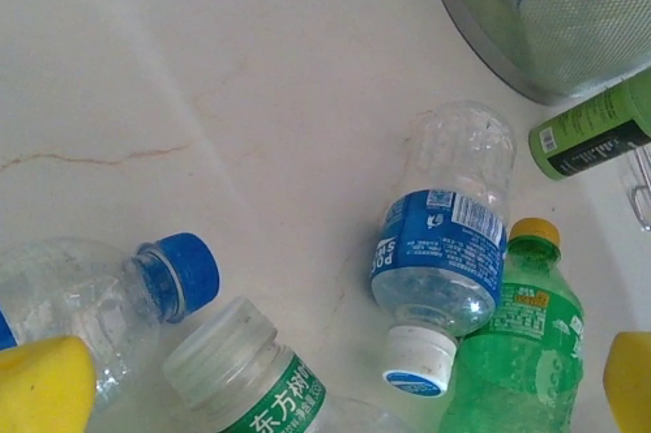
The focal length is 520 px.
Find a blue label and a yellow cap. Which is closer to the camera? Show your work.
Blue label: at (444, 230), depth ≈ 24.1 cm
Yellow cap: at (530, 226), depth ≈ 31.4 cm
Depths: 24.1 < 31.4
Closer to the camera: blue label
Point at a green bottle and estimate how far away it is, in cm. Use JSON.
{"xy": [504, 431], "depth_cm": 22.3}
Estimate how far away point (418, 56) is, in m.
0.383
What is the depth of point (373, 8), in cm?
37.6
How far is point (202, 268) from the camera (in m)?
0.189
